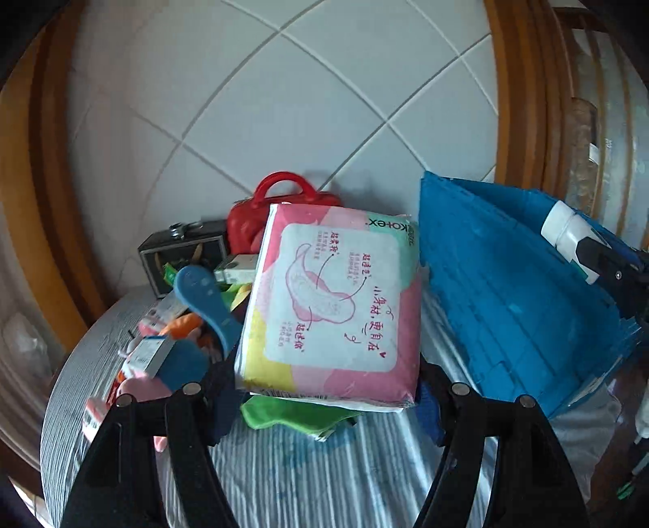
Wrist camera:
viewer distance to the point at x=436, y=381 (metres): 0.080
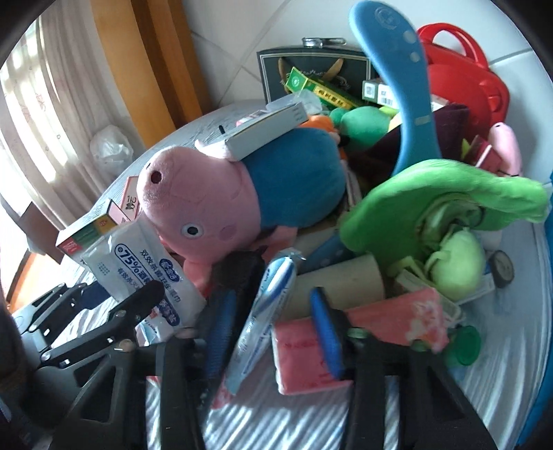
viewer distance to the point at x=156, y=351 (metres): 0.074
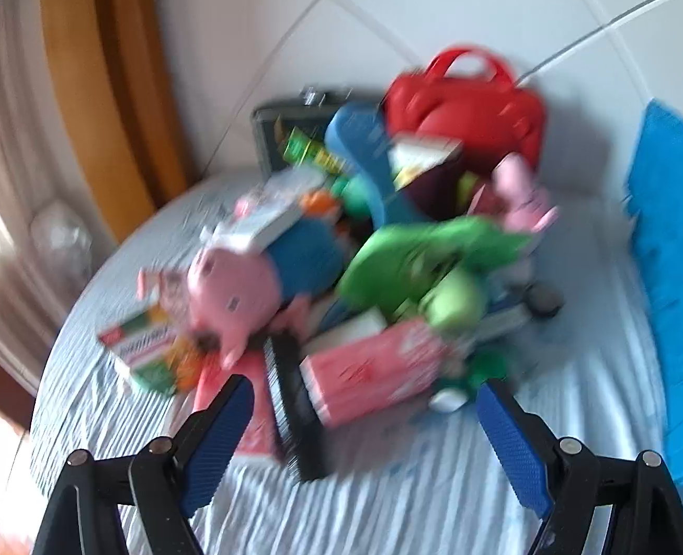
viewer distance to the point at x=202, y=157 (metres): 0.822
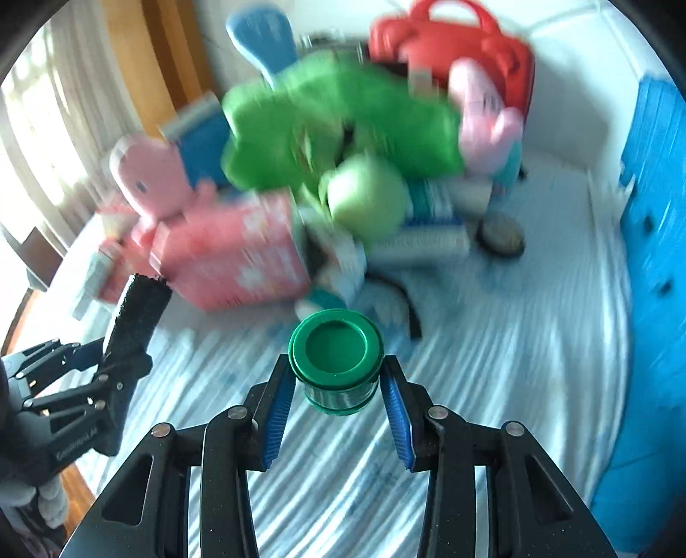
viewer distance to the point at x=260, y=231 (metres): 0.188
